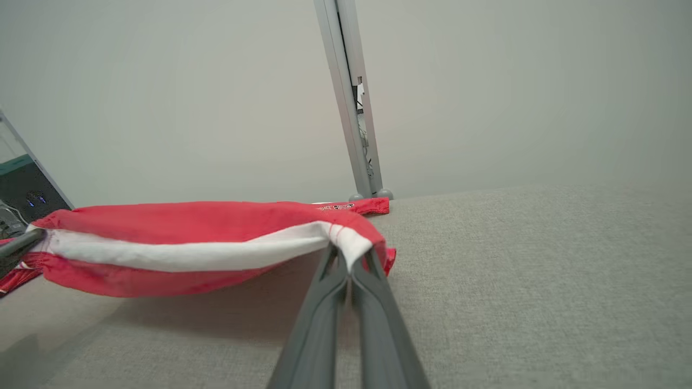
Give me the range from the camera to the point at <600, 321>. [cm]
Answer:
16.4
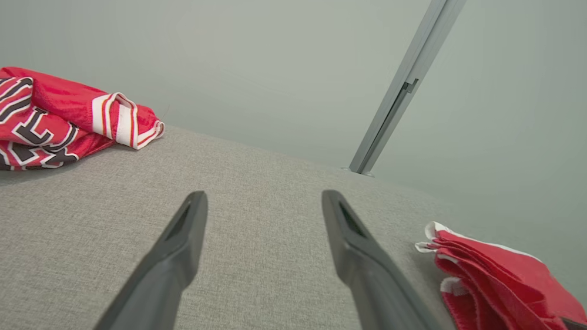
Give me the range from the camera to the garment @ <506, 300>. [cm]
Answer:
21.9
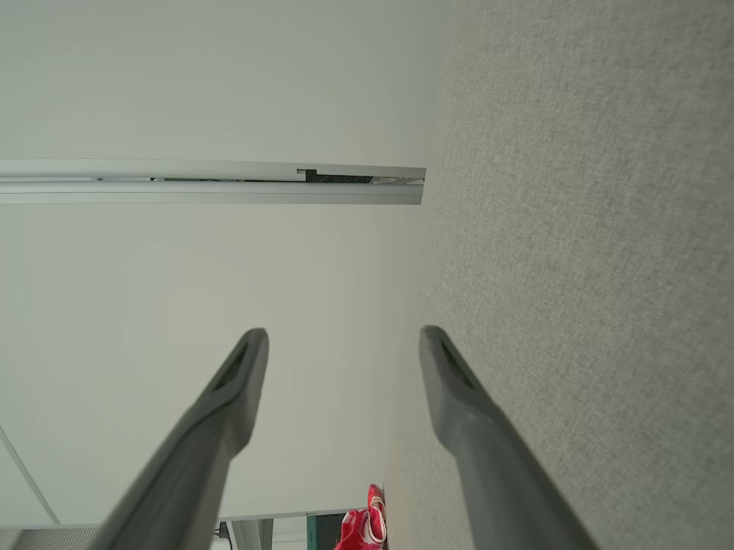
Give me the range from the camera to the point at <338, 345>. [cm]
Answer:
75.0
